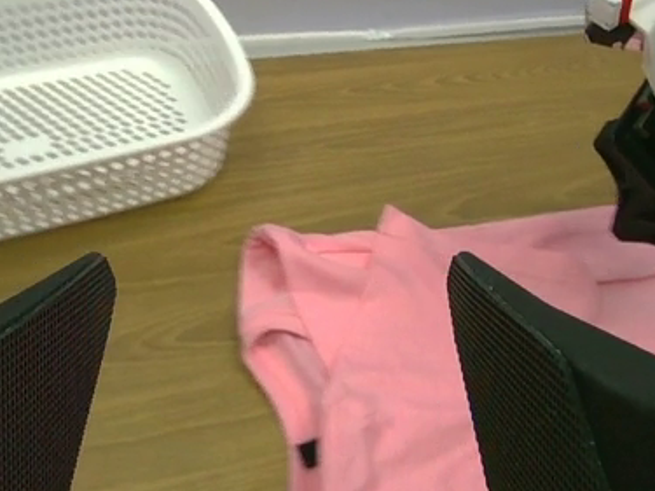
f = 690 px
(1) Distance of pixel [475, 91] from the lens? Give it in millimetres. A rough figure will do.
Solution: 681
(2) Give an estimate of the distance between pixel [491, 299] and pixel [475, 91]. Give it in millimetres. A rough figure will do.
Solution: 600
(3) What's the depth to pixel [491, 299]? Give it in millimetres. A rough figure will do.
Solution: 117
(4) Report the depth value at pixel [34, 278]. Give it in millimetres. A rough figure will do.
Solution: 483
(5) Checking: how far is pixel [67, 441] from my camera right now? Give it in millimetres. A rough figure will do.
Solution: 122
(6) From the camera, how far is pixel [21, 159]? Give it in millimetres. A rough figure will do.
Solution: 549
